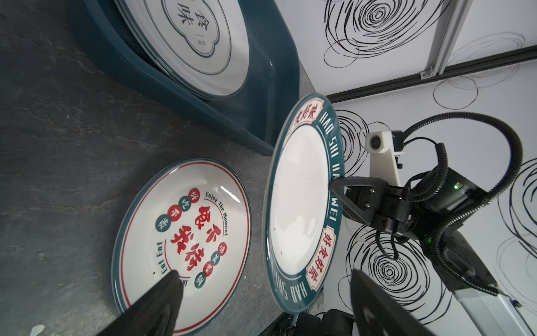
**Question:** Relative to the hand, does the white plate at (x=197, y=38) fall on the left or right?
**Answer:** left

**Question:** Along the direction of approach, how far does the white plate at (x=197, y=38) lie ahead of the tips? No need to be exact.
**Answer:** around 23 centimeters

